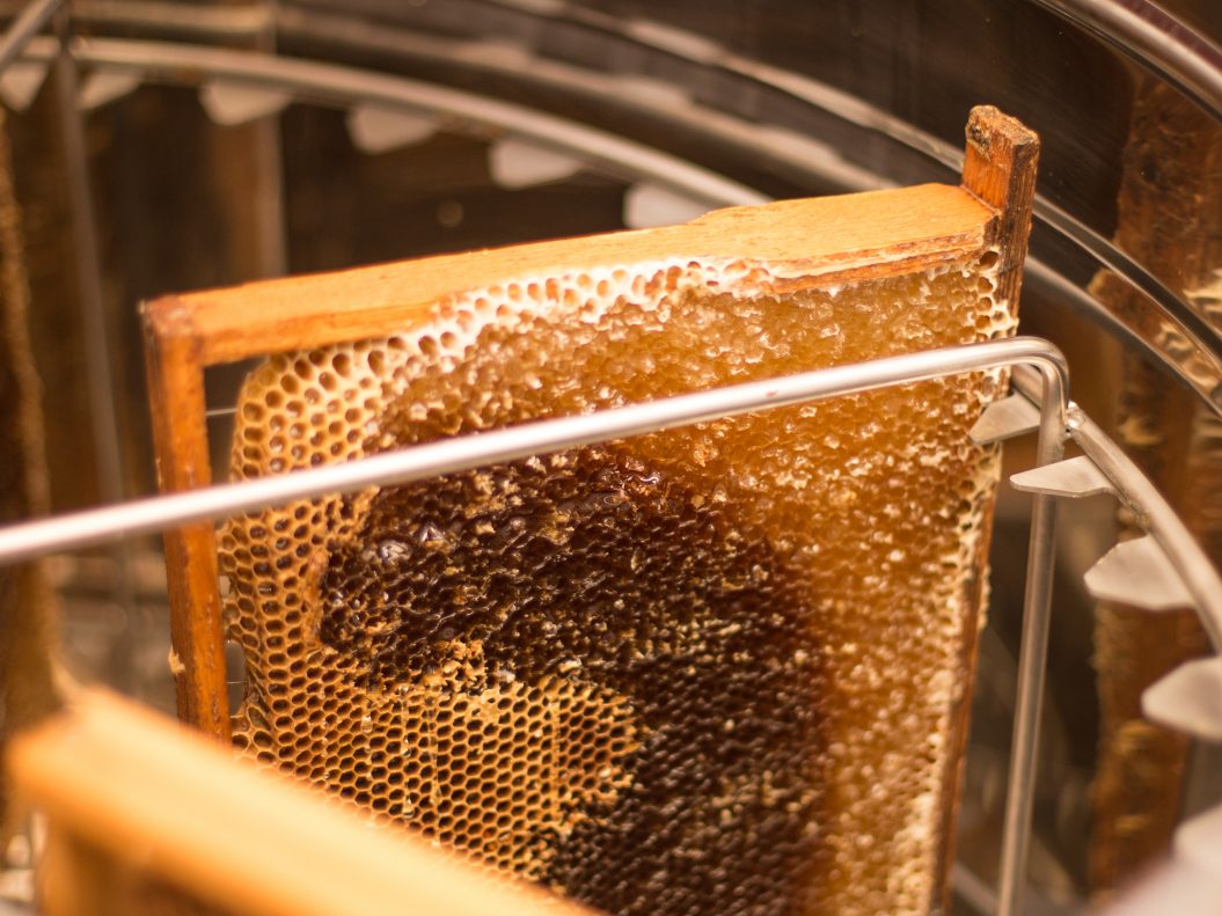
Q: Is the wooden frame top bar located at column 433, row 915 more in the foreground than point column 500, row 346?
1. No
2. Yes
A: 2.
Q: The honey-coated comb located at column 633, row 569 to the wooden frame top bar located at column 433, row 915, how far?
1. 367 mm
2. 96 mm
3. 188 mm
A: 3.
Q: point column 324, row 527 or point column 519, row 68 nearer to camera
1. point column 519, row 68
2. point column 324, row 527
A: 2.
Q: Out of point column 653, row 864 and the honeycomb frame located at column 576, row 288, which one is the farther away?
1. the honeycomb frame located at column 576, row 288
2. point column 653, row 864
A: 2.
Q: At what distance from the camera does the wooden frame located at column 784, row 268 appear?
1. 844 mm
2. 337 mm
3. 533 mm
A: 3.
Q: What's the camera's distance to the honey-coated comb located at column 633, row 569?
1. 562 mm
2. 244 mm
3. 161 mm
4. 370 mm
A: 1.
